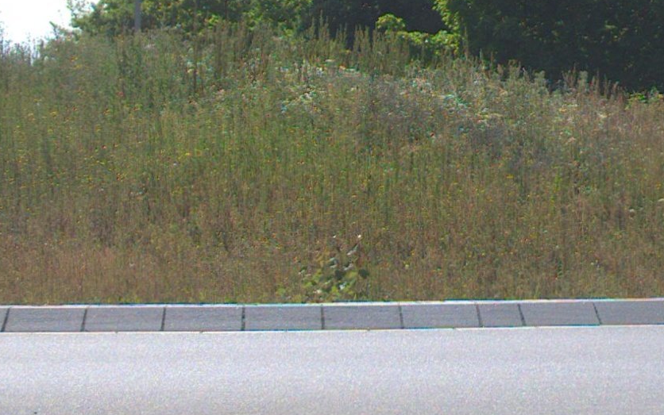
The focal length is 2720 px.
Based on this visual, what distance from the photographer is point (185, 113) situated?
2747 cm

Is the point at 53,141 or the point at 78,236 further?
the point at 53,141

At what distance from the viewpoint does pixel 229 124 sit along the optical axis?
26694 millimetres

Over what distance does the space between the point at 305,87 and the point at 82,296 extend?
6.56 m

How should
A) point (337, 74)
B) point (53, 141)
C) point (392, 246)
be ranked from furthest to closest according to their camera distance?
point (337, 74)
point (53, 141)
point (392, 246)

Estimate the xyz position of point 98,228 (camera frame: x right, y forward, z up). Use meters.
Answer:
(-2.08, 24.45, -0.18)

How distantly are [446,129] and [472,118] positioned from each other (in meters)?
0.57

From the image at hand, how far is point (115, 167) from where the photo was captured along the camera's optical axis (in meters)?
25.9

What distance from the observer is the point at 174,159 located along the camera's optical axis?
25.9m

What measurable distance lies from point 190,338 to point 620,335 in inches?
107

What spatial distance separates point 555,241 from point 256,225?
2707 millimetres

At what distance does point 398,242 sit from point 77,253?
2.76 m

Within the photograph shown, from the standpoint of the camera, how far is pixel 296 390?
46.1 feet

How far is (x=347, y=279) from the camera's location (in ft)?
67.3

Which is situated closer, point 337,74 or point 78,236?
point 78,236

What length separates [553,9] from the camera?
69.8 m

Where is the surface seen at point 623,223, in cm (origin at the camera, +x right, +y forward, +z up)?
(262, 2444, -14)

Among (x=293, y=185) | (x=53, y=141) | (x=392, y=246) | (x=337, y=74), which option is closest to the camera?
(x=392, y=246)

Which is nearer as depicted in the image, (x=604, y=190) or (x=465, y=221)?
(x=465, y=221)

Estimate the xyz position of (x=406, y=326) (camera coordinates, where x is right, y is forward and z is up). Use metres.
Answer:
(0.48, 17.80, -0.77)

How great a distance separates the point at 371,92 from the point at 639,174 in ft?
11.4

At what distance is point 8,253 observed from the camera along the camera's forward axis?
23897 millimetres

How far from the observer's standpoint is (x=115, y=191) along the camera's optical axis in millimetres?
25052
